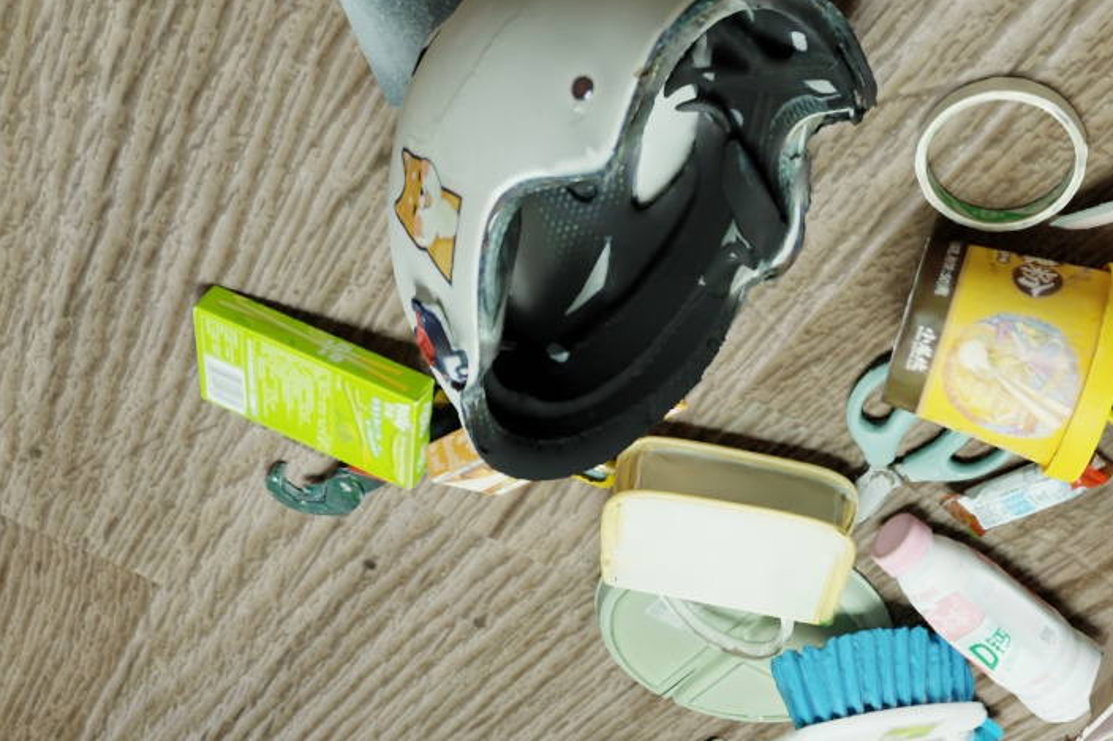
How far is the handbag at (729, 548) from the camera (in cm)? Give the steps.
Opposite edges: (600, 548), (854, 548)
Physical span parallel to the image plane ~ 17.2 cm
Apparent span = 854 - 600 = 254 px
Focal length ~ 1450 px
Distance from the camera = focal length * physical span / apparent span = 1450 * 17.2 / 254 = 98.2 cm
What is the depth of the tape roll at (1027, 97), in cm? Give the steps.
Opposite edges: (914, 153), (1088, 153)
Physical span parallel to the image plane ~ 8.9 cm
Apparent span = 1088 - 914 = 174 px
Distance from the camera = focal length * physical span / apparent span = 1450 * 8.9 / 174 = 74.2 cm
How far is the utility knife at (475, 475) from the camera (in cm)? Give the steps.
Opposite edges: (432, 417), (610, 488)
Physical span parallel to the image plane ~ 12.9 cm
Apparent span = sqrt((610 - 432)**2 + (488 - 417)**2) = 192 px
Distance from the camera = focal length * physical span / apparent span = 1450 * 12.9 / 192 = 97.4 cm
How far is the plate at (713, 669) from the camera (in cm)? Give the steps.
Opposite edges: (599, 632), (891, 619)
Physical span parallel to the image plane ~ 22.1 cm
Apparent span = sqrt((891 - 599)**2 + (632 - 619)**2) = 292 px
Distance from the camera = focal length * physical span / apparent span = 1450 * 22.1 / 292 = 109.7 cm
